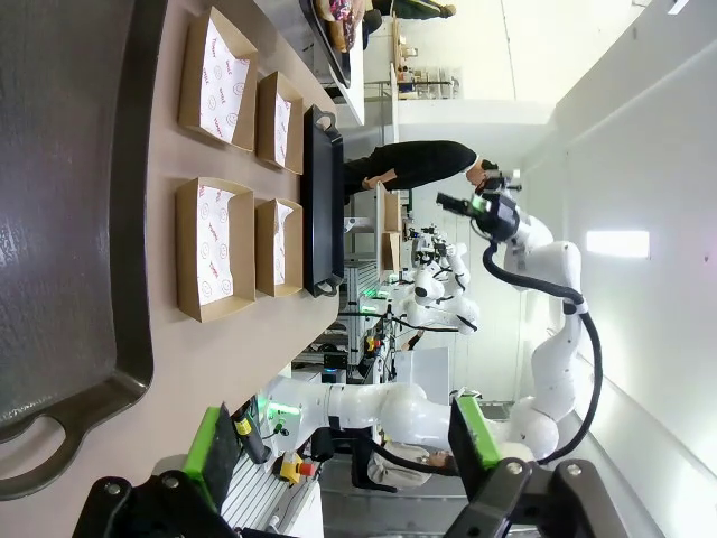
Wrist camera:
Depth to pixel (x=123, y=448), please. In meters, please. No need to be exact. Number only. 0.3
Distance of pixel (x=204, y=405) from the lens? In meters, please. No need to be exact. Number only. 0.4
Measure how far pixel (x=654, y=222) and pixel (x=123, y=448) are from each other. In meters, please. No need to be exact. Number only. 3.1
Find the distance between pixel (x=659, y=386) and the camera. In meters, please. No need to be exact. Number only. 2.1
